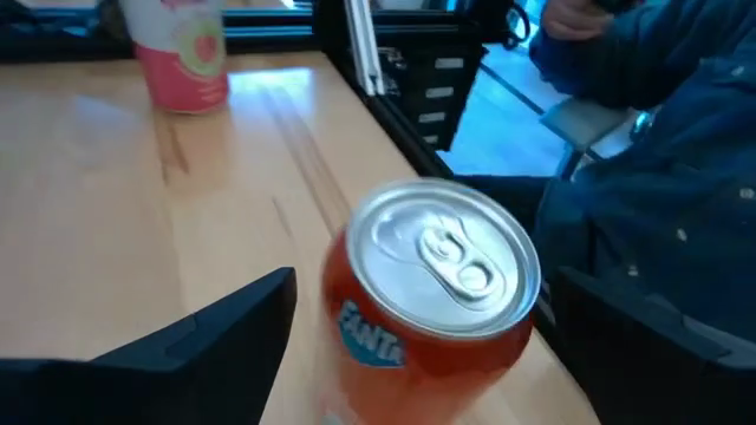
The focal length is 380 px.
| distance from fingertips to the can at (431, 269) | 0.9 centimeters. |
